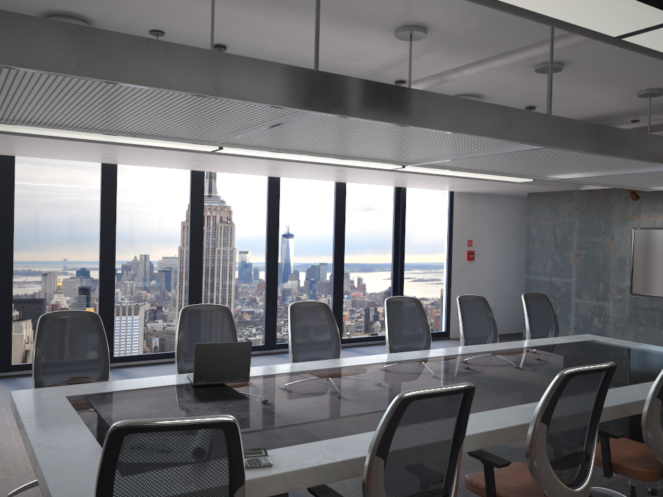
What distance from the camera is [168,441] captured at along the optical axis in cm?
198

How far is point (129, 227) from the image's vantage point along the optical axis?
310 inches

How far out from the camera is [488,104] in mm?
3413

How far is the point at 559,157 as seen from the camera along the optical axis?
430 cm

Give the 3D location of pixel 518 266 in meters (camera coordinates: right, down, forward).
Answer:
(3.51, 0.35, 11.59)

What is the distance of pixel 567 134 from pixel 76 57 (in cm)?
282

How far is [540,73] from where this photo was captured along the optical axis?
19.1ft

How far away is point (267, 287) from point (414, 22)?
200 inches

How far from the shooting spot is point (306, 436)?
3019 millimetres

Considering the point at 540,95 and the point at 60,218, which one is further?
the point at 60,218

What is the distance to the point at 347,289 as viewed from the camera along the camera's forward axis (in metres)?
9.67

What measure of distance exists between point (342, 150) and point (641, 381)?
2688 mm

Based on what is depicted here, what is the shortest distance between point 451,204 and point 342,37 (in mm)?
6051

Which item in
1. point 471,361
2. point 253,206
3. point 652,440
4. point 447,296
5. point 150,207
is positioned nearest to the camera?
point 652,440

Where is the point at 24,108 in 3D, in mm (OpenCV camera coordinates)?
(-1500, -686, 3012)

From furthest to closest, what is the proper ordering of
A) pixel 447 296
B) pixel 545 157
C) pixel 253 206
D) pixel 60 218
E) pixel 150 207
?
pixel 447 296, pixel 253 206, pixel 150 207, pixel 60 218, pixel 545 157

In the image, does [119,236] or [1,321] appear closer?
[1,321]

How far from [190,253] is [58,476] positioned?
597 centimetres

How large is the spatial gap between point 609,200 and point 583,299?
154 centimetres

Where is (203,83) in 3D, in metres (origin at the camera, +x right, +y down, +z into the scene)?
(-0.53, -0.68, 2.54)

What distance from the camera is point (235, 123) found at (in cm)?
329

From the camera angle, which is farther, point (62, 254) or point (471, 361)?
point (62, 254)

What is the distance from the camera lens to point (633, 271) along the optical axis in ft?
28.4
